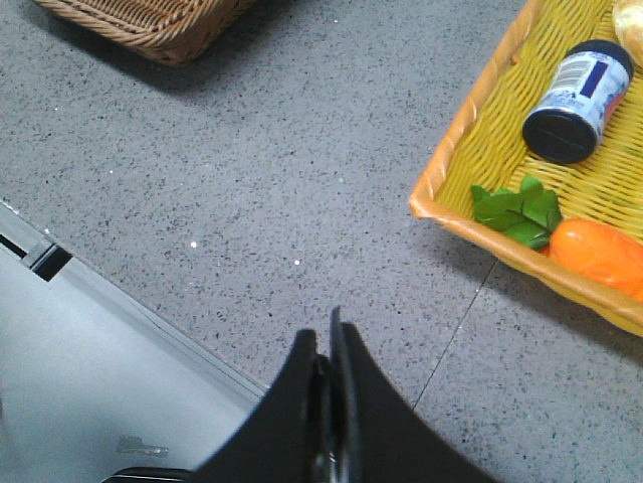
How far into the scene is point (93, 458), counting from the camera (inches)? about 40.8 in
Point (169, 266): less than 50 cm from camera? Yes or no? yes
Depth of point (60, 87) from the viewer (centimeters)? about 42.2 cm
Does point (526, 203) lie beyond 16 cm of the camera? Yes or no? yes
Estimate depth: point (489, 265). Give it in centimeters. about 32.0 cm
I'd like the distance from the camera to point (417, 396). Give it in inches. about 11.2 in
